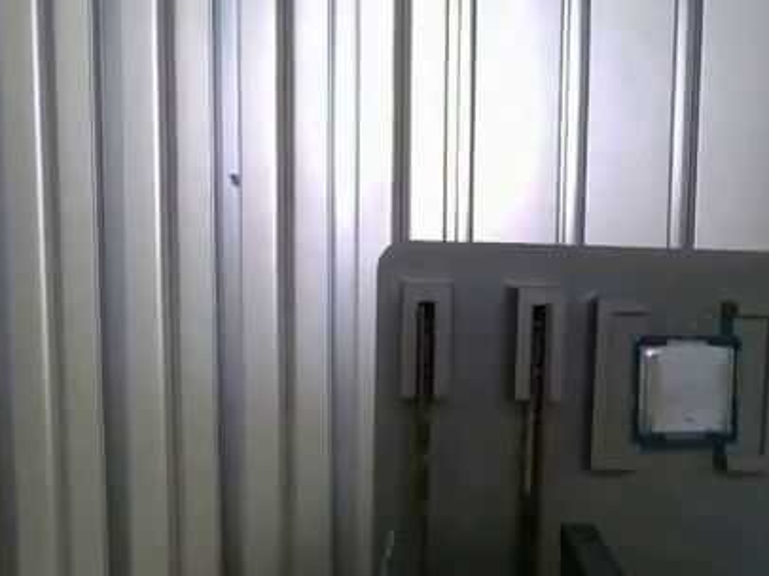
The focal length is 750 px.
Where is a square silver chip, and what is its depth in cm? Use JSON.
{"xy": [686, 376], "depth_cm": 24.8}
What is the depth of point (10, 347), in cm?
25.7
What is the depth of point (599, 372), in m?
0.249
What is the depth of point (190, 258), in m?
0.256
